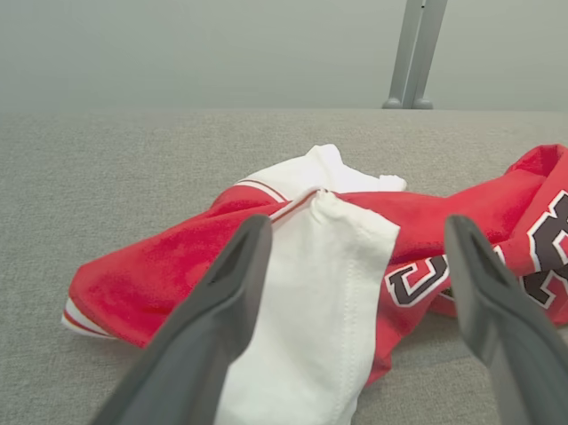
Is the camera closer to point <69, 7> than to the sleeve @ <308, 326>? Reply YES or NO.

NO.

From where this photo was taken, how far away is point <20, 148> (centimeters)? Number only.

41.1

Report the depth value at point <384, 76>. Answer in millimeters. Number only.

812

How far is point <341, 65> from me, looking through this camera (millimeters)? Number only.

788

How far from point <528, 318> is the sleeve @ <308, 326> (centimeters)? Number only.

13.1

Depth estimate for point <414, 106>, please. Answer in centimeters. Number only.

86.5

